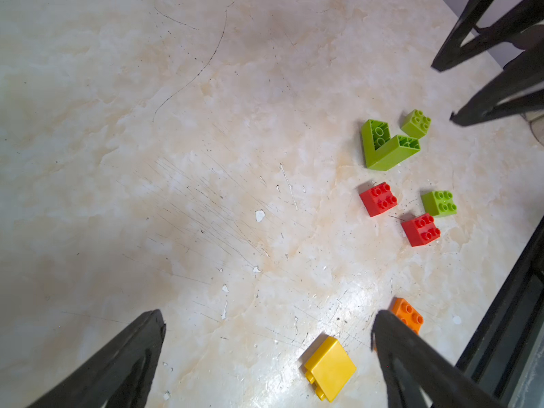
Name the horizontal side of the gripper, as seen in the picture, where the lime green brick at (398,148) is. -> right
gripper needs to avoid the narrow lime-green brick at (439,204) — move left or right? -> left
If the gripper travels 30 cm the way it's pointing, do its fingertips pass the point level with the lime green brick at (398,148)? -> yes
